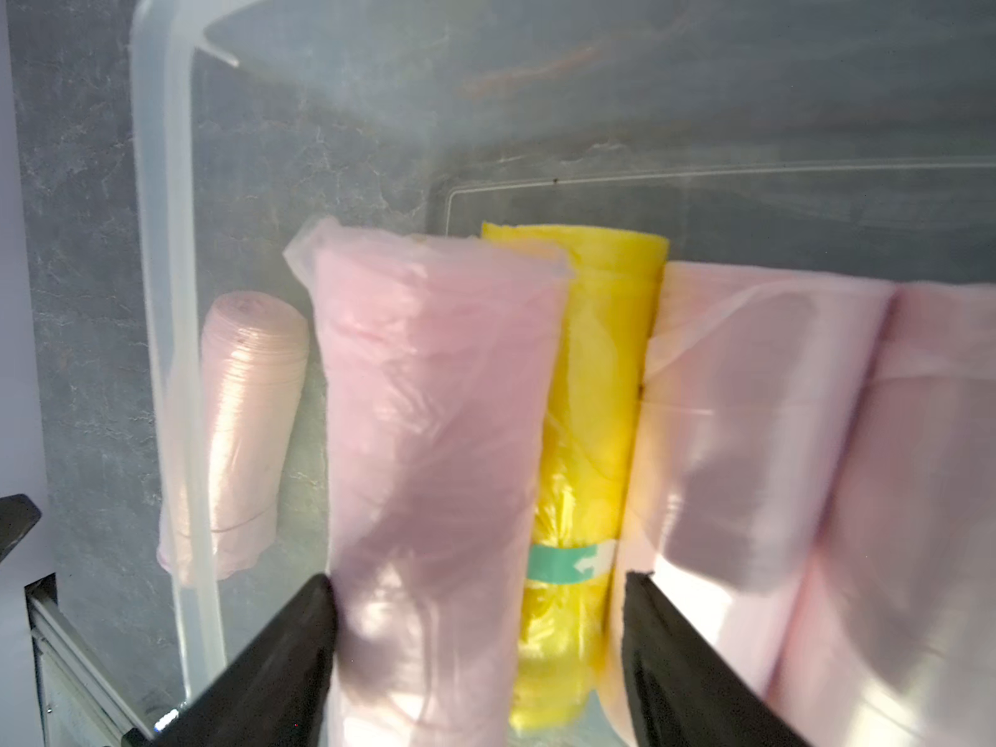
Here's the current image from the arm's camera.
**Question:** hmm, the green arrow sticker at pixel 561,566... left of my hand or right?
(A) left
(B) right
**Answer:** (B)

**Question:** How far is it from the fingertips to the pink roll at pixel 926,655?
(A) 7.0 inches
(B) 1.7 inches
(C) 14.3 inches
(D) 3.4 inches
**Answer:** (D)

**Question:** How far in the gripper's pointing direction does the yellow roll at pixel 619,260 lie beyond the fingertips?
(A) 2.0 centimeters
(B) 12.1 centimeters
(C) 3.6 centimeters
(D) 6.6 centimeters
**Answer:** (C)

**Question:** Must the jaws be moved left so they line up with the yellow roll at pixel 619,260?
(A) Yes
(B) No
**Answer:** (B)

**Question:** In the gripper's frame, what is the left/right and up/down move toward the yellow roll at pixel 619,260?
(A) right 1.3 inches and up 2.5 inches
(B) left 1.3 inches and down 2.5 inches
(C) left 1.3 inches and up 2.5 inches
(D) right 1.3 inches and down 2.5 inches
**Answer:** (A)

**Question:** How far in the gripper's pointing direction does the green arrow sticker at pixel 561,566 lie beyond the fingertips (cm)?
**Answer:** 1.6 centimeters.

